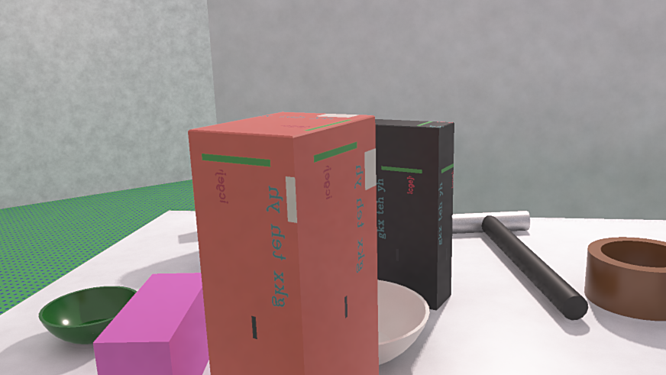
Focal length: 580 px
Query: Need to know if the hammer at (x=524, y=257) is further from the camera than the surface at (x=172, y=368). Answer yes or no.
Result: Yes
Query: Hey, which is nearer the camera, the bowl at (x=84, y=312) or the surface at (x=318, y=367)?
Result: The surface at (x=318, y=367)
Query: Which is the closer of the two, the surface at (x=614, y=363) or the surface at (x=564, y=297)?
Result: The surface at (x=614, y=363)
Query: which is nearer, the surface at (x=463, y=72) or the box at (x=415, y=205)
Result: The box at (x=415, y=205)
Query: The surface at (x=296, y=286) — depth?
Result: 0.291 metres
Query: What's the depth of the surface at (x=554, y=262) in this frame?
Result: 0.681 metres
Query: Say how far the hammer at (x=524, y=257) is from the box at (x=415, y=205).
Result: 0.168 metres
